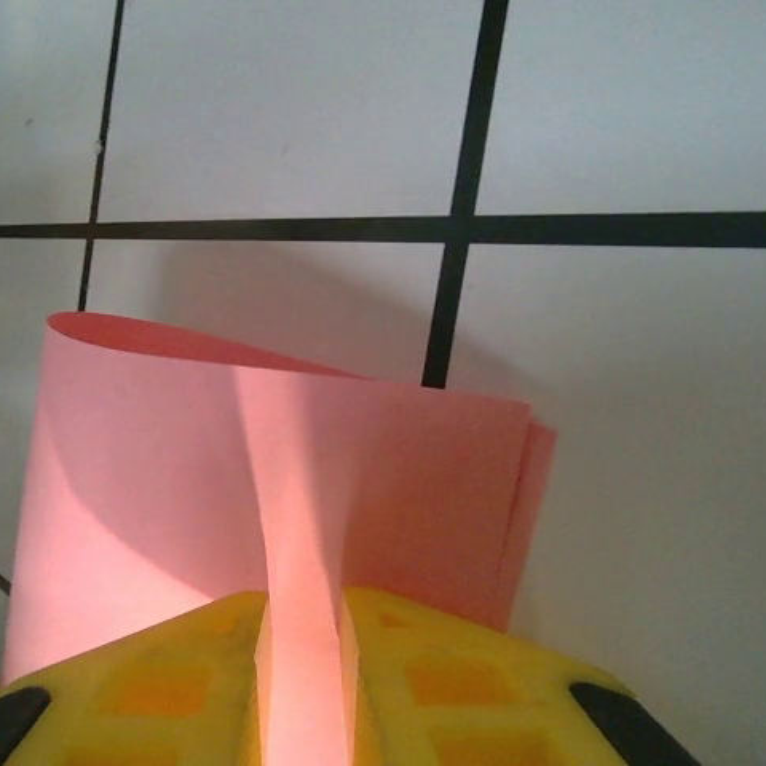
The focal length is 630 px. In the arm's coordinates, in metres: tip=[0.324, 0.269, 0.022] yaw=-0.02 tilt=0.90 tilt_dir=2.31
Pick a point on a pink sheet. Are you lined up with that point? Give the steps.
Pink sheet: at (203, 469)
Going straight down, the gripper lands at: (310, 620)
Offset right in the picture ≈ -0.014 m
Offset up in the picture ≈ 0.023 m
Picture right, in the arm's axes = (cos(yaw), sin(yaw)) = (cos(-0.02), sin(-0.02)) = (1.000, -0.020)
Picture up, in the arm's axes = (-sin(yaw), cos(yaw)) = (0.020, 1.000)
Move = offset right × picture right + offset up × picture up = -0.014 × (1.000, -0.020) + 0.023 × (0.020, 1.000) = (-0.014, 0.023) m
Target = tip + move = (0.324, 0.269) + (-0.014, 0.023) = (0.310, 0.292) m
Distance to move = √((-0.014)² + 0.023²) = 0.027 m
Lined up (within 0.02 m)? 0.027 ≥ 0.02, so no
